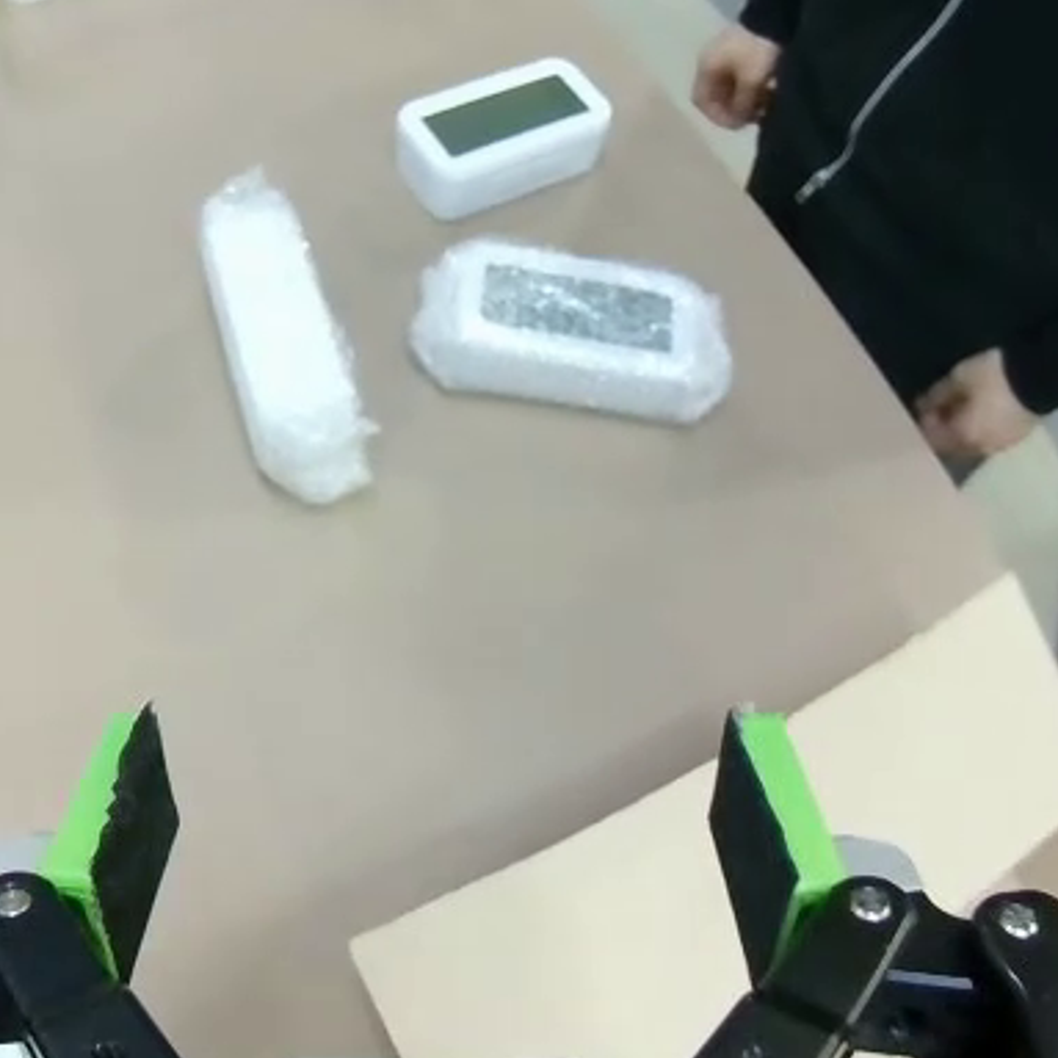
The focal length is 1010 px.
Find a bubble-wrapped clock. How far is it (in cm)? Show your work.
Location: (575, 330)
Edge pixels: (421, 305), (729, 354)
Span in the image = sqrt((729 - 421)^2 + (354 - 305)^2) = 312 px
Actual span ≈ 17.6 cm
Distance from the camera = focal length * actual span / span in the image = 1010 * 17.6 / 312 = 57.0 cm
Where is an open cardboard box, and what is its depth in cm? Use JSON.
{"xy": [667, 924], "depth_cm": 34.1}
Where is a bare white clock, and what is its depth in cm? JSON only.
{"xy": [501, 136], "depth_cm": 60.8}
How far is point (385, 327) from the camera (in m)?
0.59
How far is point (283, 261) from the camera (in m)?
0.52
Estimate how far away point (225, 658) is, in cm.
50.1
